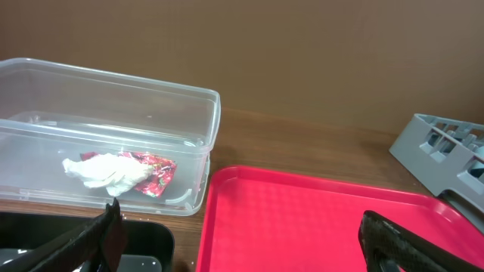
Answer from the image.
<question>The black tray seen at (27, 230): how far in front of the fingers, along the direction the hand points in millimeters?</question>
<answer>94 mm ahead.</answer>
<question>What two moves in the plane at right angles to the fingers would put the TCP in line with the black tray seen at (27, 230) in millimeters?</question>
<answer>The move is 200 mm to the left and 105 mm down.</answer>
